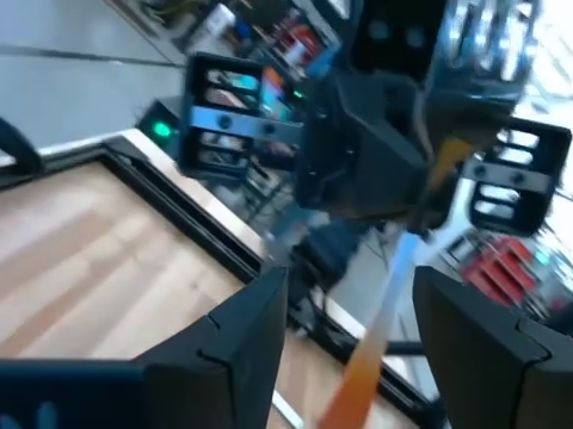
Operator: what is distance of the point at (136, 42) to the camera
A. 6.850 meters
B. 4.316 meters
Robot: B.
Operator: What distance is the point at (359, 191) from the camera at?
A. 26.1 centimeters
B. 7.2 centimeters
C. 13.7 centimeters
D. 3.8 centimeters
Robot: C.
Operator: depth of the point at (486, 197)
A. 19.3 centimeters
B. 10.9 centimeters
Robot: A.
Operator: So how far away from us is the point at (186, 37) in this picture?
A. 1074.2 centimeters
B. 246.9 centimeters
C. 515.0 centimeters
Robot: C.
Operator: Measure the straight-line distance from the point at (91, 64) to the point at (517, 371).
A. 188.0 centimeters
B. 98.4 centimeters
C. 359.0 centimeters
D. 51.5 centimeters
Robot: C.
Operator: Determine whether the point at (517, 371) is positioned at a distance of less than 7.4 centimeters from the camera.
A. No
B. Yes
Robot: B.
